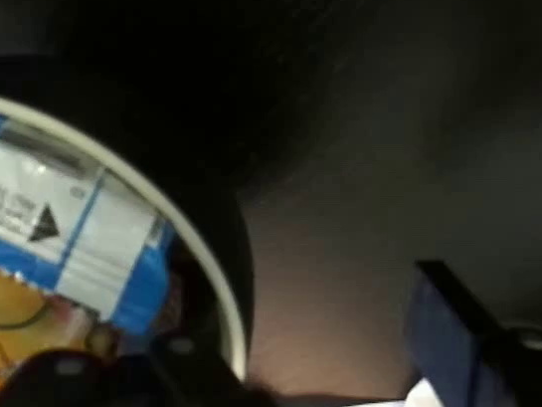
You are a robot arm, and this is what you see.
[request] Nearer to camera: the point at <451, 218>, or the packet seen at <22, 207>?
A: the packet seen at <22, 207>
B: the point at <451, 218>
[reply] A: the packet seen at <22, 207>
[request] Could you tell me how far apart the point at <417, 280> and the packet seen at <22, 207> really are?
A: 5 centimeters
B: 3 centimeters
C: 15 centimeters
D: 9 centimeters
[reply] D: 9 centimeters
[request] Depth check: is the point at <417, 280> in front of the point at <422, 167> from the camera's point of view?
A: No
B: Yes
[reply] B: Yes
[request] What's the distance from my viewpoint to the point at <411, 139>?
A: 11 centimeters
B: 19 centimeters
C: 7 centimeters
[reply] B: 19 centimeters
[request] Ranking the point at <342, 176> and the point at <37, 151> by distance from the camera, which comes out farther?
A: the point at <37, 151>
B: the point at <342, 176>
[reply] B: the point at <342, 176>
